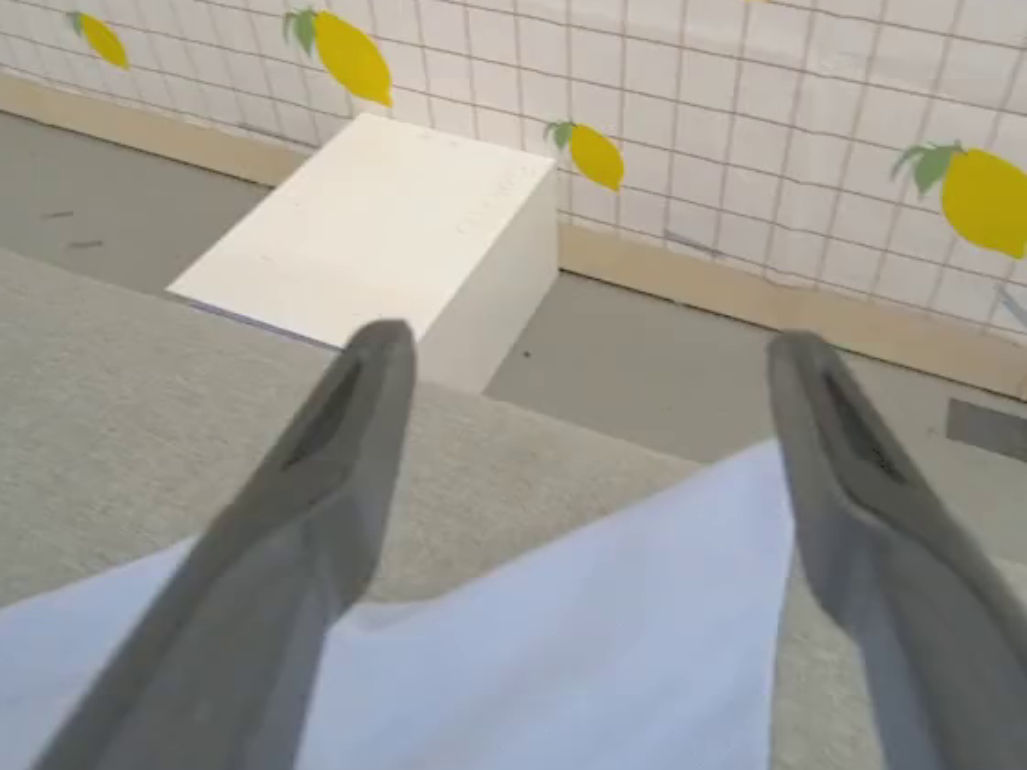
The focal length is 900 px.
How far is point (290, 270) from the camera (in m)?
0.752
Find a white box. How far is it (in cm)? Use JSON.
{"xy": [406, 230], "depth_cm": 78.9}
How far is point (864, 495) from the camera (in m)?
0.084
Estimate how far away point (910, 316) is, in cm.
80.7
